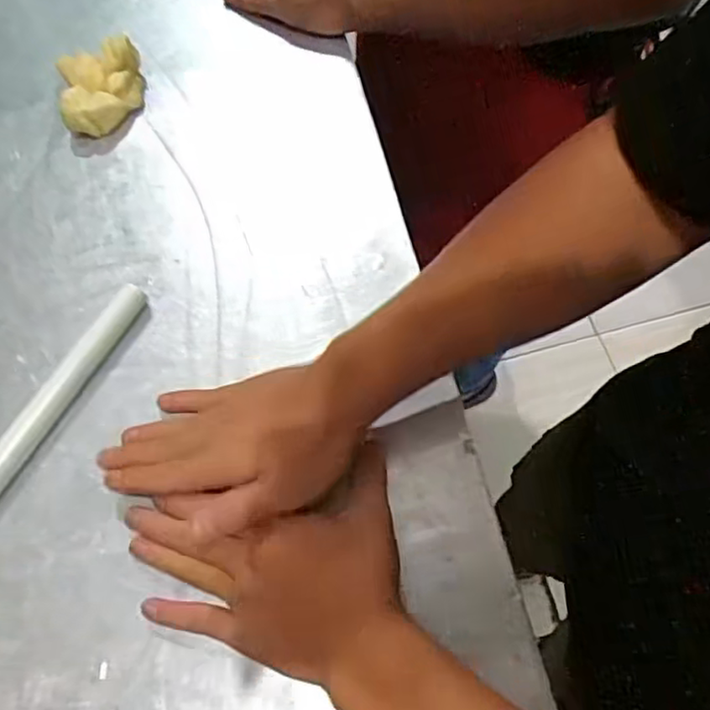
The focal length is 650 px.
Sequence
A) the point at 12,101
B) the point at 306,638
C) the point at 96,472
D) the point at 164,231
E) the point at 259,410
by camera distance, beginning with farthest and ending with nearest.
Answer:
1. the point at 12,101
2. the point at 164,231
3. the point at 96,472
4. the point at 259,410
5. the point at 306,638

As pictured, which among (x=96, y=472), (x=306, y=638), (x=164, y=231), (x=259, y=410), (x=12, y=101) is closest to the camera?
(x=306, y=638)

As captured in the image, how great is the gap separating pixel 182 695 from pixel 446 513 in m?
0.183

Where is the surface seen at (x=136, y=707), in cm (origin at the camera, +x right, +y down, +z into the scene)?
(-12.1, 19.5, 36.1)

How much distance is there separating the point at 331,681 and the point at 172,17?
0.549 m

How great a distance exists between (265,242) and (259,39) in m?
0.208

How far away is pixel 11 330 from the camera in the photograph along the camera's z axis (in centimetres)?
45.6

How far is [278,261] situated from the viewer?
478 millimetres

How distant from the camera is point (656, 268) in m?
0.333

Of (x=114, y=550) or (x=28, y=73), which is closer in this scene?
(x=114, y=550)

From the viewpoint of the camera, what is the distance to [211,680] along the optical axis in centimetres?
36.5

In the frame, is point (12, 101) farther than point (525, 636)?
Yes

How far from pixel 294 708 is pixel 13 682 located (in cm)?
15.9

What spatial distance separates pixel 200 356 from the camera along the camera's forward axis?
0.442 meters

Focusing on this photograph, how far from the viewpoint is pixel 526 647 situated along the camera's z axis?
372 mm

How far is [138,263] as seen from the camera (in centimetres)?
47.6

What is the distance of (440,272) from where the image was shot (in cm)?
34.5

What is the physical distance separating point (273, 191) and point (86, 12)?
28.2 centimetres

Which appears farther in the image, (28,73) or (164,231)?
(28,73)

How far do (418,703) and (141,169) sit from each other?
16.62 inches

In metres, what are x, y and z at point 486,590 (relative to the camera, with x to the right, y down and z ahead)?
(0.078, 0.139, 0.385)

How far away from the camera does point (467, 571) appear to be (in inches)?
15.32

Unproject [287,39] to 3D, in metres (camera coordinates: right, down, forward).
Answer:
(-0.058, -0.273, 0.563)
